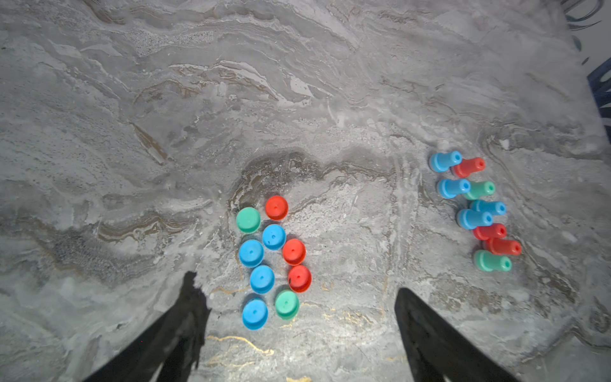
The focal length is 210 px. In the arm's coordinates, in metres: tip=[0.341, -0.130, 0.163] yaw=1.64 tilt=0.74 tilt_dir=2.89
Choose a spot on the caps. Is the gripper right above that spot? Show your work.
Caps: at (262, 279)
Where the gripper would land: (264, 261)
Error right in the picture ≈ -0.002 m
Error up in the picture ≈ -0.017 m
Picture right, in the arm's axes = (cos(yaw), sin(yaw)) = (cos(1.64), sin(1.64)) = (-0.069, 0.998)
Picture up, in the arm's axes = (-sin(yaw), cos(yaw)) = (-0.998, -0.069)
Move = error right × picture right + error up × picture up = -0.002 × (-0.069, 0.998) + (-0.017) × (-0.998, -0.069) = (0.017, -0.001) m
New position = tip + move = (0.341, -0.130) + (0.017, -0.001) = (0.358, -0.131) m
Length of the move = √(0.017² + (-0.001)²) = 0.017 m
Lined up (within 0.02 m)? 0.017 < 0.02, so yes
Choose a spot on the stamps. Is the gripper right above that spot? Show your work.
Stamps: at (474, 217)
Where the gripper would land: (264, 261)
Error right in the picture ≈ 0.271 m
Error up in the picture ≈ 0.043 m
Picture right, in the arm's axes = (cos(yaw), sin(yaw)) = (cos(1.64), sin(1.64)) = (-0.069, 0.998)
Picture up, in the arm's axes = (-sin(yaw), cos(yaw)) = (-0.998, -0.069)
Move = error right × picture right + error up × picture up = 0.271 × (-0.069, 0.998) + 0.043 × (-0.998, -0.069) = (-0.062, 0.267) m
New position = tip + move = (0.341, -0.130) + (-0.062, 0.267) = (0.279, 0.137) m
Length of the move = √((-0.062)² + 0.267²) = 0.274 m
Lined up (within 0.02 m)? 0.274 ≥ 0.02, so no
